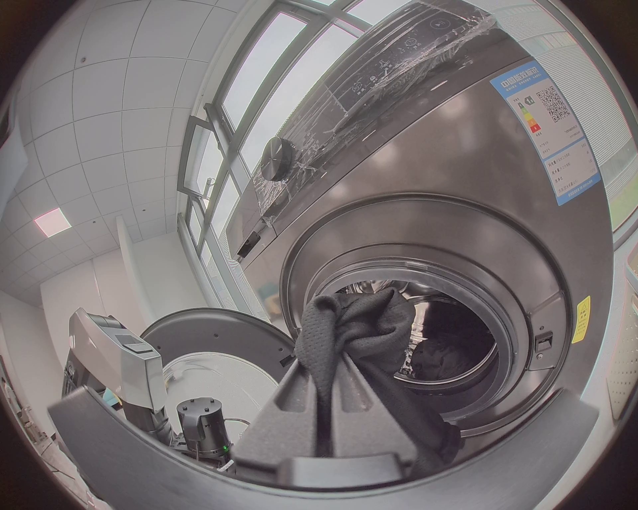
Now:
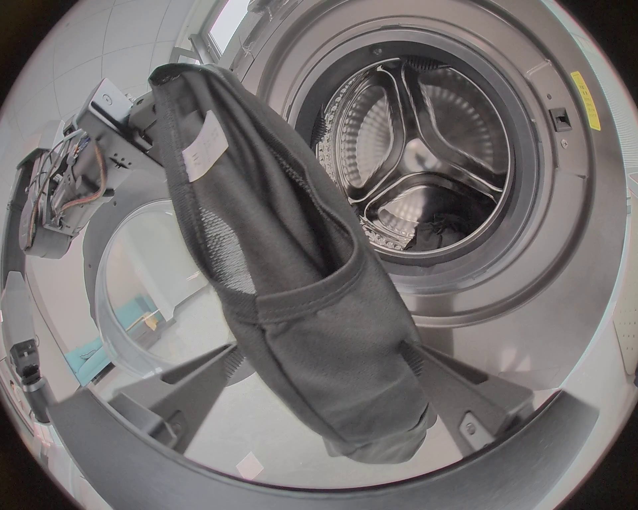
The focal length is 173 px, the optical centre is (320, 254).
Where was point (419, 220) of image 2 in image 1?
[426, 327]
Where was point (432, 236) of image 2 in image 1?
[436, 352]
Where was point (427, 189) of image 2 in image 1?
[432, 304]
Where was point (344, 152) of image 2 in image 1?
hidden
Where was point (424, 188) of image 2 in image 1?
[430, 304]
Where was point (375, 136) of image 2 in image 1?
hidden
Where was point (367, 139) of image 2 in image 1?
hidden
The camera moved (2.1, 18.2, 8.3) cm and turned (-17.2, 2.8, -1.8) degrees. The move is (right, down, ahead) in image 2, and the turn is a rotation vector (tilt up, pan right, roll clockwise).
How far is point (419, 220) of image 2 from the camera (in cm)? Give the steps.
Match in image 1: (426, 327)
Lens distortion: too large to triangulate
Estimated depth ≈ 43.9 cm
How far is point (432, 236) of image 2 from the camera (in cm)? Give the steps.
Match in image 1: (436, 352)
Lens distortion: too large to triangulate
Estimated depth ≈ 33.5 cm
